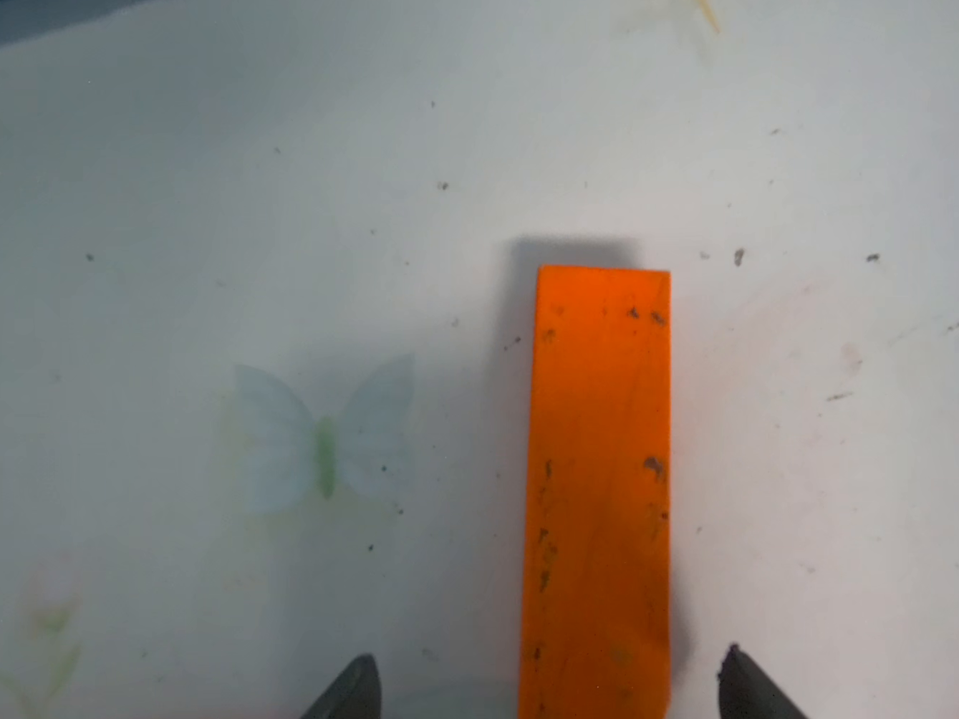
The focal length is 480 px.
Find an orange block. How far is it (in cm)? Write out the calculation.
Location: (595, 593)
Opposite edges: (527, 507), (669, 513)
Span in the image = sqrt((669 - 527)^2 + (513 - 507)^2) = 142 px
Actual span: about 2.8 cm
Distance = focal length * actual span / span in the image = 480 * 2.8 / 142 = 9.5 cm
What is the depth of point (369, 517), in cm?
10.3
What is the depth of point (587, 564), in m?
0.091
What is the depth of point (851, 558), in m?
0.107
